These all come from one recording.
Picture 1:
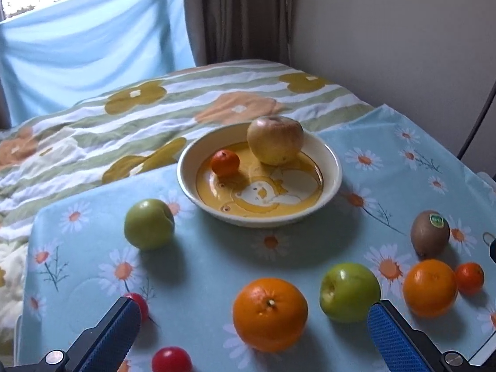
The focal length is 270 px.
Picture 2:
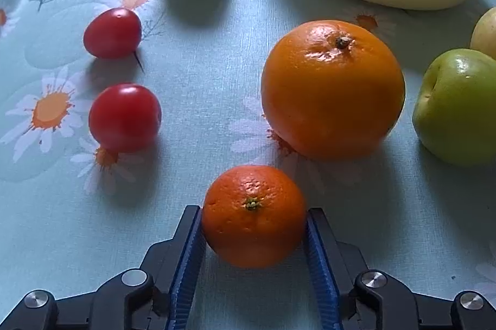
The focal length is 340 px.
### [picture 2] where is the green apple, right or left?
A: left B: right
B

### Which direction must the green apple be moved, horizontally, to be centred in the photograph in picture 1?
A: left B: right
A

